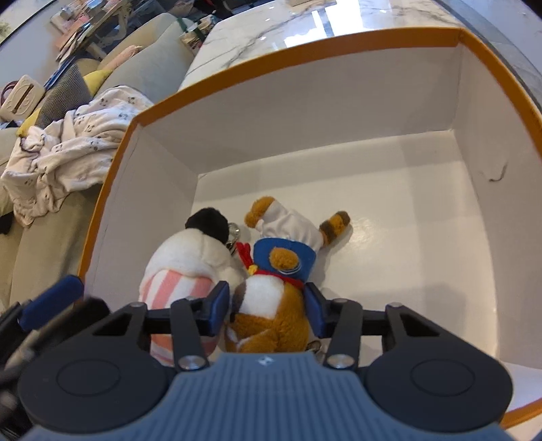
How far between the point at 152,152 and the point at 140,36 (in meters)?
1.302

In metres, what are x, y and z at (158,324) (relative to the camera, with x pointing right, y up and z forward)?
(-0.040, -0.035, 0.080)

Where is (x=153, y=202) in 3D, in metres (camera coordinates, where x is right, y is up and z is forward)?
(-0.112, 0.023, 0.228)

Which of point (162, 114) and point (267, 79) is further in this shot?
point (162, 114)

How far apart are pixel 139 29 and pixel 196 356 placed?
1.600m

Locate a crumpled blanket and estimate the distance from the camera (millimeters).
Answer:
[67, 142], 511 millimeters

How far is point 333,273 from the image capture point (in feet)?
0.627

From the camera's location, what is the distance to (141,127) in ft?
0.692

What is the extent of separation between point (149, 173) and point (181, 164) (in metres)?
0.049

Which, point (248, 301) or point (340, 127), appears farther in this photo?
point (340, 127)

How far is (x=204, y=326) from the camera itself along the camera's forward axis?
8.7cm

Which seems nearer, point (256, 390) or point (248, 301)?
point (256, 390)

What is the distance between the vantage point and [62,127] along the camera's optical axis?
0.585 meters

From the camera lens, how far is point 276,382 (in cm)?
4.8

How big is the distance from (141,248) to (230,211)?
0.317 ft

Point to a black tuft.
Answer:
(209, 224)

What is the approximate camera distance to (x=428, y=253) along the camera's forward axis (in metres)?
0.164

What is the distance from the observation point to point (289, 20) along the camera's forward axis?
0.400 metres

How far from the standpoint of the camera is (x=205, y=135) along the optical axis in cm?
22.8
